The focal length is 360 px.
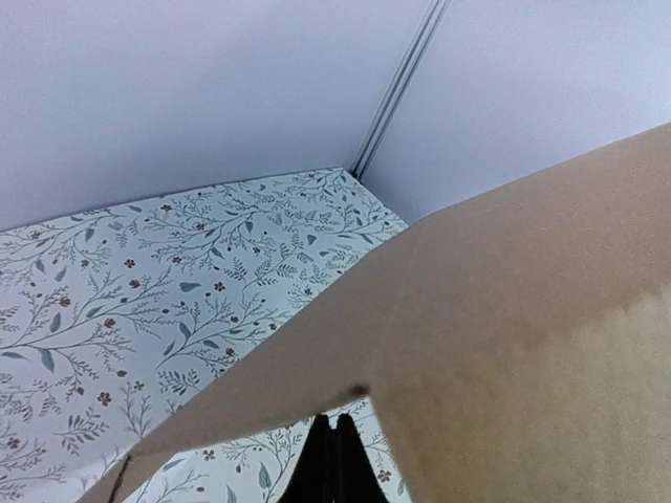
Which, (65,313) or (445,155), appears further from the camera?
(445,155)

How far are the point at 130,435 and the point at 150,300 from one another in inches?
7.56

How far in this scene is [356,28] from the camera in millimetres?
623

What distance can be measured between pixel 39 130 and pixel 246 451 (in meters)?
0.503

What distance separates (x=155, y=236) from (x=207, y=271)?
109mm

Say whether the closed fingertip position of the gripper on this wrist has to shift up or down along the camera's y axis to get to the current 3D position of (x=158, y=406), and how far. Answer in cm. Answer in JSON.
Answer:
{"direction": "down", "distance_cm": 13.1}

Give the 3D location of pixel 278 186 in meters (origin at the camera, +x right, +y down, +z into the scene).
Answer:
(-0.116, -0.131, 0.765)

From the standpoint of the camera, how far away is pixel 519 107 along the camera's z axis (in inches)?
25.44

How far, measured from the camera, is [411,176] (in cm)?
88.1

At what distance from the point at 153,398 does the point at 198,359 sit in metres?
0.079

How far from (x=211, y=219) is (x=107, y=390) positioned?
0.352 meters

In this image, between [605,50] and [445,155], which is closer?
[605,50]

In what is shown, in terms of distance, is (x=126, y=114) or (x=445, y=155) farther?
(x=445, y=155)

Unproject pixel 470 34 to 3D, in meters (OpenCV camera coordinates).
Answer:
(0.313, -0.479, 0.671)

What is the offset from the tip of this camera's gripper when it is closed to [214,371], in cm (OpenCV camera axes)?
(-14.7, 10.4, 32.0)

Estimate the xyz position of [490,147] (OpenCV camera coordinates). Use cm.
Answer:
(34.9, -21.8, 71.6)

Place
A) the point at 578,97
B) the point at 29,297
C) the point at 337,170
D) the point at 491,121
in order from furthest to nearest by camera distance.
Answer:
the point at 337,170
the point at 491,121
the point at 578,97
the point at 29,297

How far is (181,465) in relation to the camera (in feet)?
1.023

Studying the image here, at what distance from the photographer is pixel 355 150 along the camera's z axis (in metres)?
0.932

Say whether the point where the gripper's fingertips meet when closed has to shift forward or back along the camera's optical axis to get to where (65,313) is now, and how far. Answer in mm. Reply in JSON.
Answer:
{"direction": "forward", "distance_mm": 281}

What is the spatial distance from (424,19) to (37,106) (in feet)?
2.607

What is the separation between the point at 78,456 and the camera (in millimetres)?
266

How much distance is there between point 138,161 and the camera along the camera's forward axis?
52.9cm

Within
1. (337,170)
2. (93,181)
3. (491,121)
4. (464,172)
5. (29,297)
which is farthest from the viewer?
(337,170)

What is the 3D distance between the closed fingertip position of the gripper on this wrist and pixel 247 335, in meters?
0.401

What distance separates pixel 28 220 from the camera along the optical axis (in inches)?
17.06

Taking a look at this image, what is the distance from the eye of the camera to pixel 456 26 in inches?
27.05
